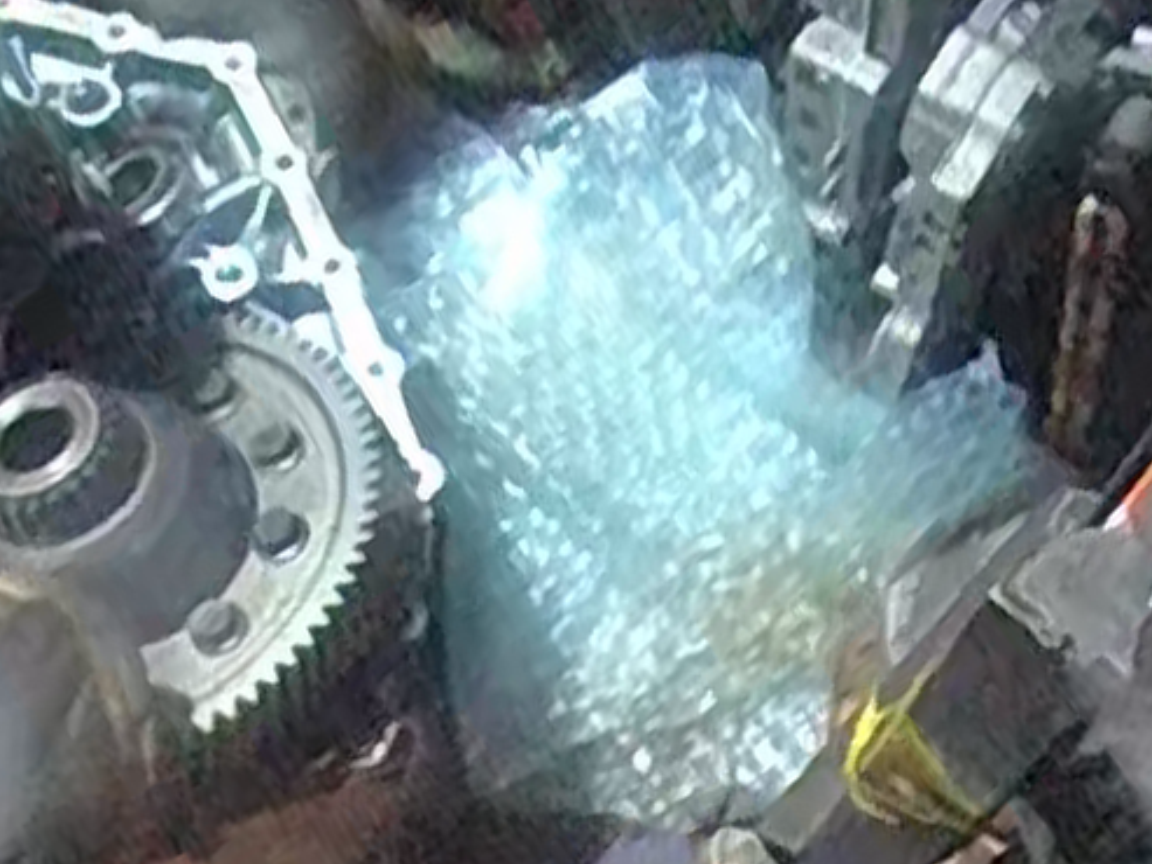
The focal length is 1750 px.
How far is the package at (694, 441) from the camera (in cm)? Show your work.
Edge pixels: (534, 107), (764, 801)
True size ≈ 37.0 cm
Apparent size = sqrt((764 - 534)^2 + (801 - 107)^2) = 731 px
Depth = focal length * true size / apparent size = 1750 * 37.0 / 731 = 88.6 cm
